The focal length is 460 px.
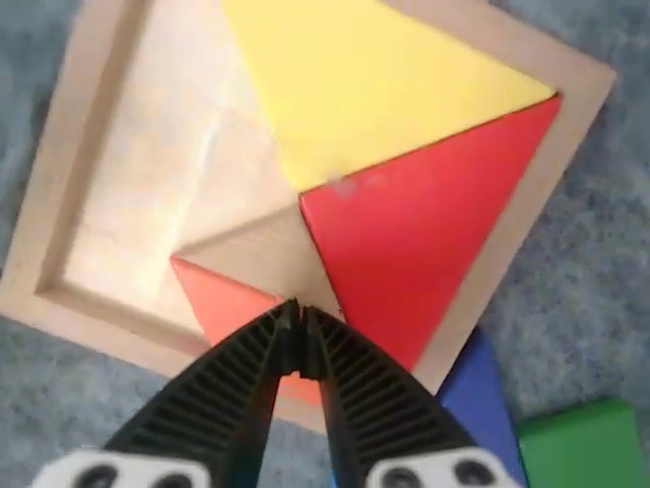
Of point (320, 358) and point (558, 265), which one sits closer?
point (320, 358)

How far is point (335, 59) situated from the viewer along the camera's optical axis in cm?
10.9

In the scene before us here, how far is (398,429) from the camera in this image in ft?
0.279

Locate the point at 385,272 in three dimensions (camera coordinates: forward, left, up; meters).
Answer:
(0.121, -0.017, -0.009)

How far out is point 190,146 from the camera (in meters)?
0.120

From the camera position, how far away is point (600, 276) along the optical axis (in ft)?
0.432

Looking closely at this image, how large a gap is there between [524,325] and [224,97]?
0.346ft

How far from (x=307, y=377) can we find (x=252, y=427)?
0.023 m

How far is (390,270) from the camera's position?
0.397ft

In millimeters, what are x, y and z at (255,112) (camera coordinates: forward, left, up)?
(117, 16, 32)

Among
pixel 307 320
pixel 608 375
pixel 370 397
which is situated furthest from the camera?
pixel 608 375

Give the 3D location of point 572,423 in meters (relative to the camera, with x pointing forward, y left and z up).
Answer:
(0.136, -0.074, -0.054)

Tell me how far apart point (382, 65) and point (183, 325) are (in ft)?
0.291

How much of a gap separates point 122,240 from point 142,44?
0.169 feet

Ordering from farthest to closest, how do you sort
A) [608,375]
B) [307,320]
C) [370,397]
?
1. [608,375]
2. [307,320]
3. [370,397]

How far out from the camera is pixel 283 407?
0.131 metres

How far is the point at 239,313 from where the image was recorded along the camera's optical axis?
0.414 ft

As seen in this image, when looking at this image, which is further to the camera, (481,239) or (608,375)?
(608,375)

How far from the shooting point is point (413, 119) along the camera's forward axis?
0.112 m

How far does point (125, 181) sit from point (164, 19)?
0.042 metres

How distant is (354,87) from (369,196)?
0.086 feet

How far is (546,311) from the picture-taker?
0.135m
